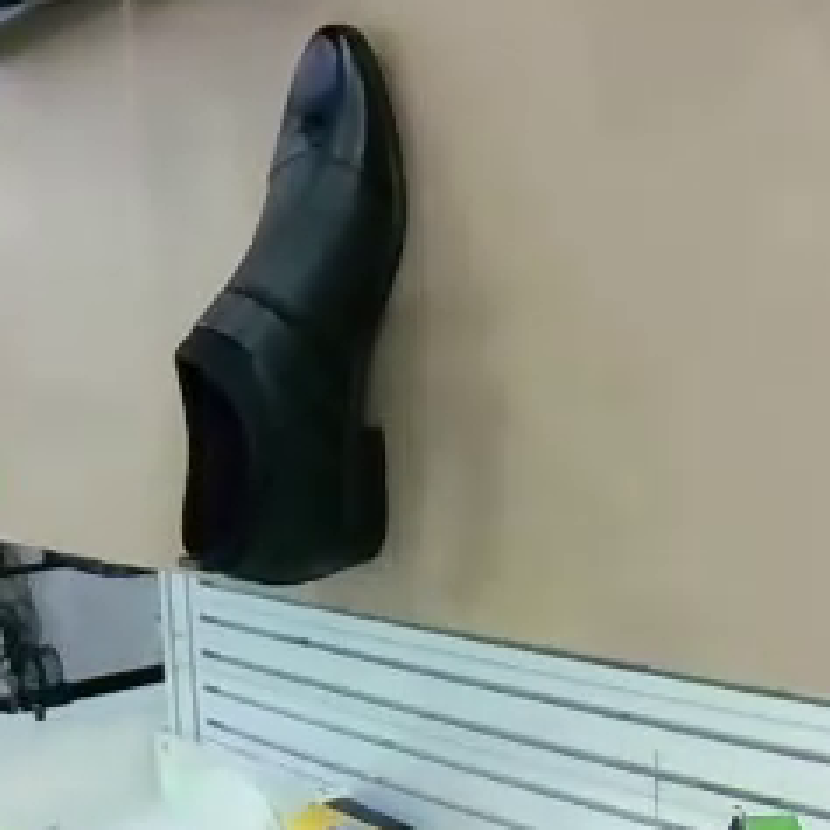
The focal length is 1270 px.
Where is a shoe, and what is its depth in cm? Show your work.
Position in the image: (274, 365)
Endpoints: (272, 583), (306, 45)
Apparent span = √((306 - 272)² + (583 - 45)²) = 539 px
True span ≈ 26.3 cm
Depth = focal length × true span / apparent span = 1270 × 26.3 / 539 = 62.0 cm
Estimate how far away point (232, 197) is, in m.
0.704
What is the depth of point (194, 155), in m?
0.730
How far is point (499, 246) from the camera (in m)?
0.557
